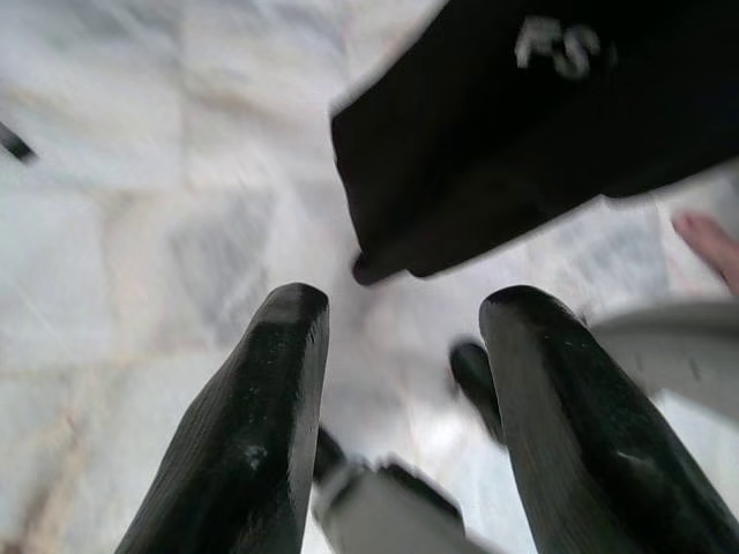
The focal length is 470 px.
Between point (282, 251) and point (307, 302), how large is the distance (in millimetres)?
669

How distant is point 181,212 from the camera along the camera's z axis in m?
0.709

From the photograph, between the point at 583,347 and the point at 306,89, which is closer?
the point at 583,347

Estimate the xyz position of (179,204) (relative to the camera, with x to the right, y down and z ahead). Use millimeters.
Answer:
(-299, -108, 711)

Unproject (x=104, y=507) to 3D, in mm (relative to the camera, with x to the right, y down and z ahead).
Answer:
(-356, 305, 608)

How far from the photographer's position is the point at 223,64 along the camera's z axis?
0.796 meters

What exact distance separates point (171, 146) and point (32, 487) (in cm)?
51.0

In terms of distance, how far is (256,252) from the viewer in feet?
2.393

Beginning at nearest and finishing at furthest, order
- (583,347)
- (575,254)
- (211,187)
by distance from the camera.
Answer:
(583,347) → (211,187) → (575,254)

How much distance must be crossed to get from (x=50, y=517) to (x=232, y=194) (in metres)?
0.499

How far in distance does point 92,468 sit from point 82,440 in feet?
0.128

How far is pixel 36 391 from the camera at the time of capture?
612 millimetres

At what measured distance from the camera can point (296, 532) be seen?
0.065 metres

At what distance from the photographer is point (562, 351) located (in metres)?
0.071

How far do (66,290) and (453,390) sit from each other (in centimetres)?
59.5

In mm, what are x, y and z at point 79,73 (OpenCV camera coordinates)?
(-488, -334, 763)

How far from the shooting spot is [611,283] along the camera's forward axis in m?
0.908

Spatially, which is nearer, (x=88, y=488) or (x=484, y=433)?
(x=88, y=488)

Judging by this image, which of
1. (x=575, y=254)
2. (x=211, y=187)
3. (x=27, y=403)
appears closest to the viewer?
(x=27, y=403)

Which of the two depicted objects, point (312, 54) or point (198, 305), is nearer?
point (198, 305)

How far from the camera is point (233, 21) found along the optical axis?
81.5 centimetres

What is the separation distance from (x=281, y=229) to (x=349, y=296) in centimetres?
15.3

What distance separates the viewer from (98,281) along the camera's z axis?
0.659m
